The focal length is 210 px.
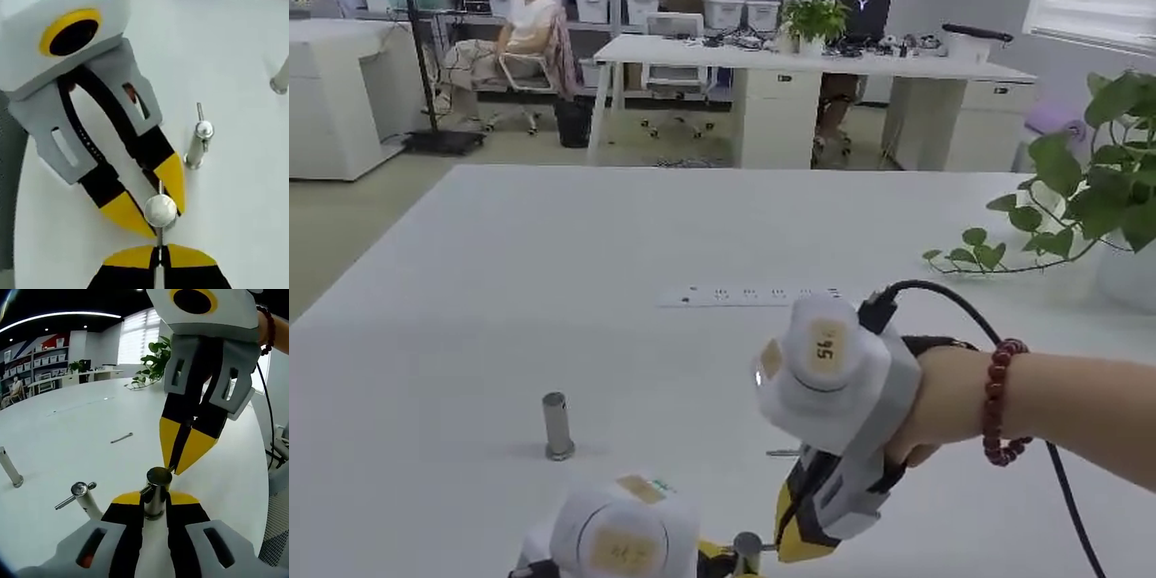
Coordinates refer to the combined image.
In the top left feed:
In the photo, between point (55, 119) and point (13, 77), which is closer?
point (13, 77)

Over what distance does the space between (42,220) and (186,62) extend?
0.805ft

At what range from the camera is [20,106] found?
0.337ft

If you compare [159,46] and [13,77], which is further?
[159,46]

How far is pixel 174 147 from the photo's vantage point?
0.198 metres

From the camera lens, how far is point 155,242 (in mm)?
163

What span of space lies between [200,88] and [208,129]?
0.110m

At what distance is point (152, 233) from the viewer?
13.3cm

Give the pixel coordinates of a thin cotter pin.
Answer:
(160, 237)

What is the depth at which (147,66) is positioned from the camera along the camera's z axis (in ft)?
0.805

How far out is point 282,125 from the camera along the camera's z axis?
0.654 feet

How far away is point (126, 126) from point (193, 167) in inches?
3.32

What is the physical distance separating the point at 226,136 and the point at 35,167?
0.671 ft

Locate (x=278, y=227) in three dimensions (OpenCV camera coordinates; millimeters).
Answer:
(128, 78, 156)

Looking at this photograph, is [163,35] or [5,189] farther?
[163,35]

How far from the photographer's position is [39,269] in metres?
0.157

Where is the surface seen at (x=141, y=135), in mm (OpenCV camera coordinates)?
(-2, -6, 131)

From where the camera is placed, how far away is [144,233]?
130 millimetres
